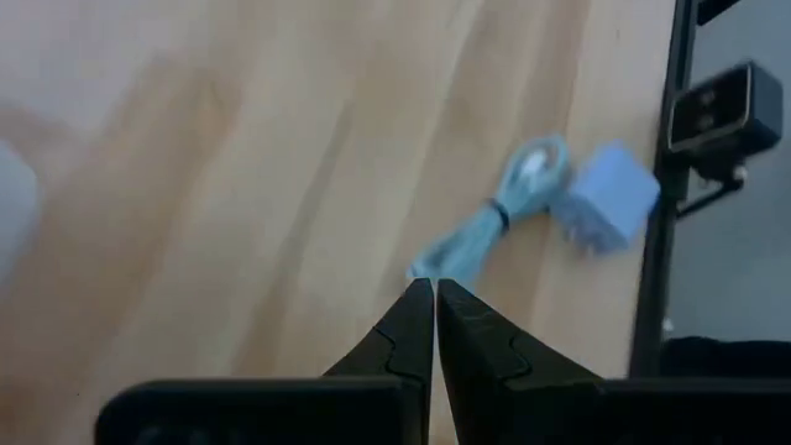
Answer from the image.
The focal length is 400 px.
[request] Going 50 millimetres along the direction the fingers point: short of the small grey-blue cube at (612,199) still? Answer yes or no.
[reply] Yes.
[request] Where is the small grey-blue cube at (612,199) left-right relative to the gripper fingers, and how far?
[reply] Right: 99 millimetres.
